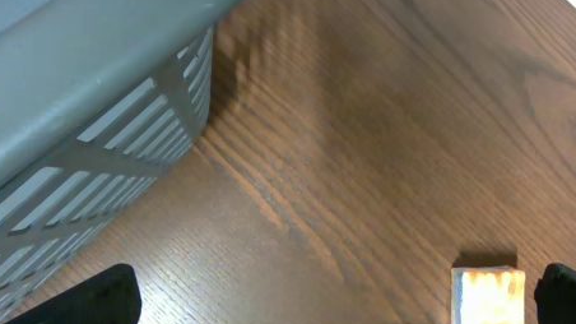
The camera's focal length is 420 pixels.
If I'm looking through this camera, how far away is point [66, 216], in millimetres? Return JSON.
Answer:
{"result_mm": 185}
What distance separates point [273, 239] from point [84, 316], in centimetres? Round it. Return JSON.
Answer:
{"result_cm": 25}
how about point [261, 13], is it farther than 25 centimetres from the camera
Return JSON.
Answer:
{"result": true}
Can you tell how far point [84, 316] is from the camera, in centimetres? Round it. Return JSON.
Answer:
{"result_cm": 9}
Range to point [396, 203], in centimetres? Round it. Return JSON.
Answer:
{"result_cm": 34}
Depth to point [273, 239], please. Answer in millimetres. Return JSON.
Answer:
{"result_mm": 334}
